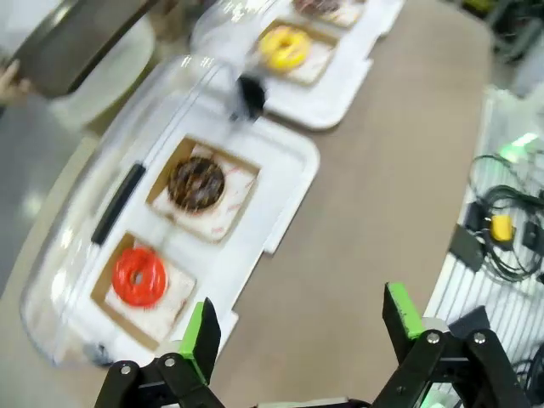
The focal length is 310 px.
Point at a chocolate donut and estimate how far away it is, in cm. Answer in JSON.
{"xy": [195, 184], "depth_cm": 46.3}
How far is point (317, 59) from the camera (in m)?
0.575
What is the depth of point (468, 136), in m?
0.561
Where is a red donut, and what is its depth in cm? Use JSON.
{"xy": [138, 276], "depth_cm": 41.2}
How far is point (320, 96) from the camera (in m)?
0.541
